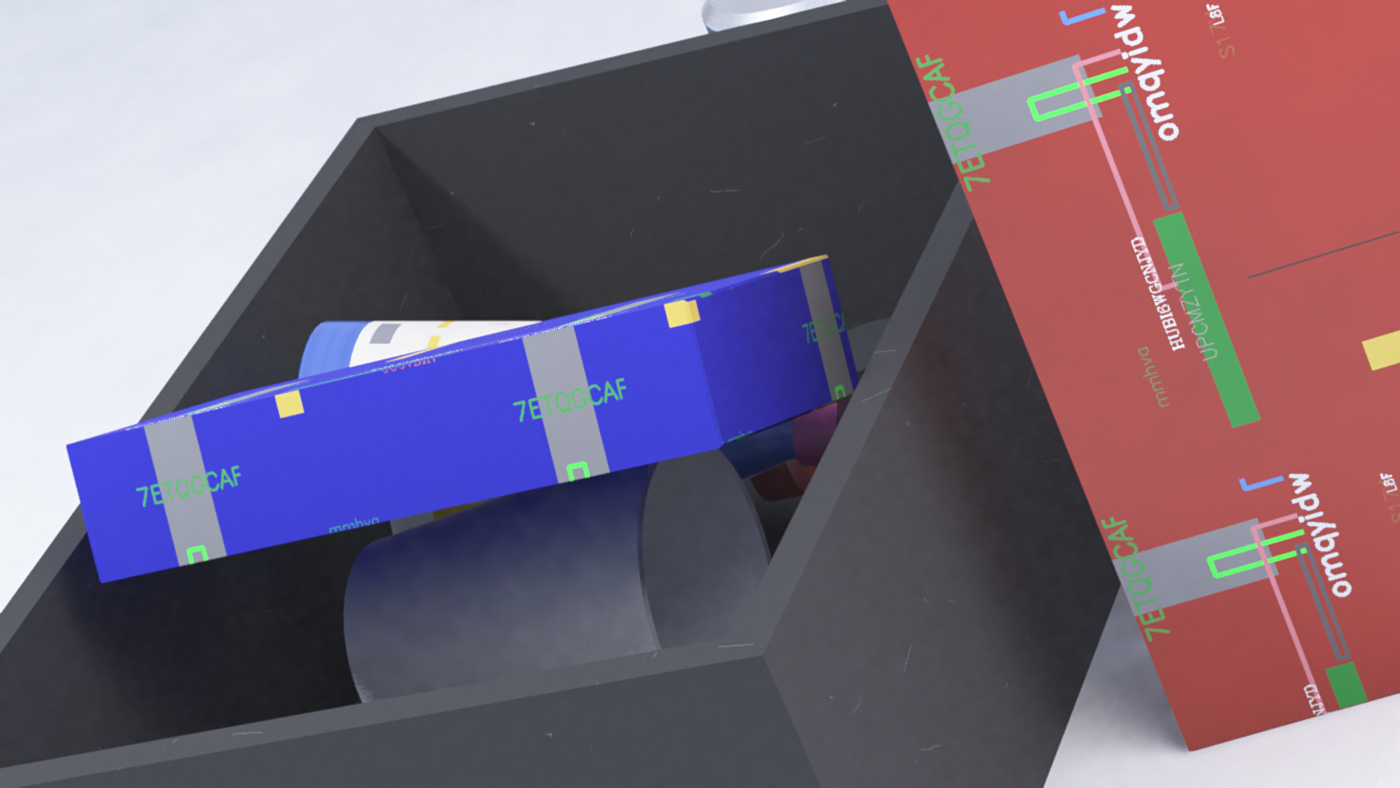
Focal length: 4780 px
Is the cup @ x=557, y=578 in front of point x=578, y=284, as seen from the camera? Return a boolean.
True

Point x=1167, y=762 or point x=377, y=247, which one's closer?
Point x=1167, y=762

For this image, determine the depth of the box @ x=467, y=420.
1.24m

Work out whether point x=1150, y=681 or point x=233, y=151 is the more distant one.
Point x=233, y=151

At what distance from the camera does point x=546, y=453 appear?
1.23m

